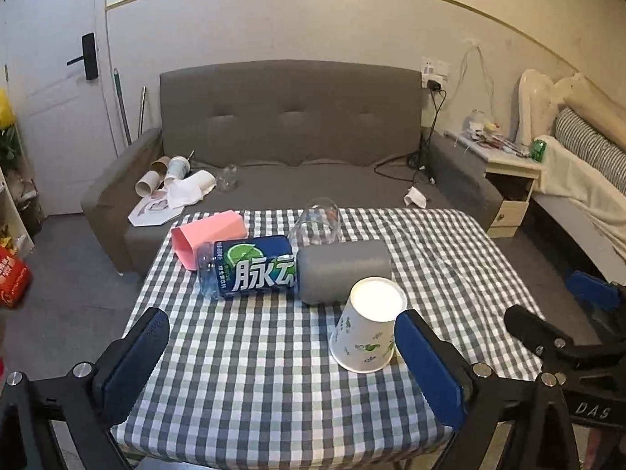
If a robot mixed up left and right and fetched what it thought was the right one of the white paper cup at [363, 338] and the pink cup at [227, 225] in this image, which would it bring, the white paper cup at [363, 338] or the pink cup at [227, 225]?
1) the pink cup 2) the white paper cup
1
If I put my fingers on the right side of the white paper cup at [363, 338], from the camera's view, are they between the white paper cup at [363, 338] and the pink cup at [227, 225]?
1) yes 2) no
2
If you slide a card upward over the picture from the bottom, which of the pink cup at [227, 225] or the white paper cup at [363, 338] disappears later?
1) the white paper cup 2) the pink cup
2
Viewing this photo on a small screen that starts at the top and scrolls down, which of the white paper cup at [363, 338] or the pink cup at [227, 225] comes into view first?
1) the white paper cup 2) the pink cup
2
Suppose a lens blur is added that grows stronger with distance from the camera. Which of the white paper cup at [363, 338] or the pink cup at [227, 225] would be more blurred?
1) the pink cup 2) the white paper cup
1
